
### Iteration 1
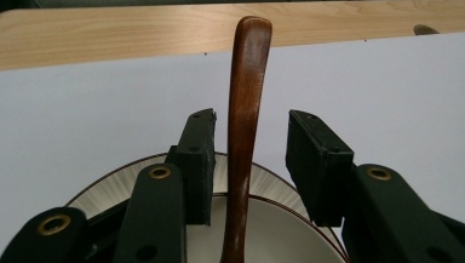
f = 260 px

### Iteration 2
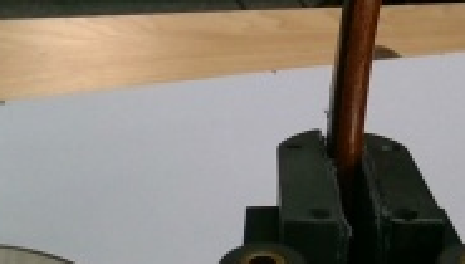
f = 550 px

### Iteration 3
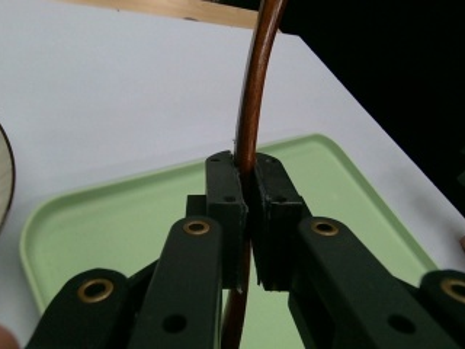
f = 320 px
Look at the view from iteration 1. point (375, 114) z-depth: 27 centimetres
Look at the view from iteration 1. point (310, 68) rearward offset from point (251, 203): 17 centimetres
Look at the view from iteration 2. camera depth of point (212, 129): 38 centimetres
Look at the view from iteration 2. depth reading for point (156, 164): 35 centimetres
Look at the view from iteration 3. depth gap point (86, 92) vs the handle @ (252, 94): 18 centimetres
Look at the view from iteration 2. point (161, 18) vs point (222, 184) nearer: point (222, 184)
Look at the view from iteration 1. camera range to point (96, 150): 19 centimetres
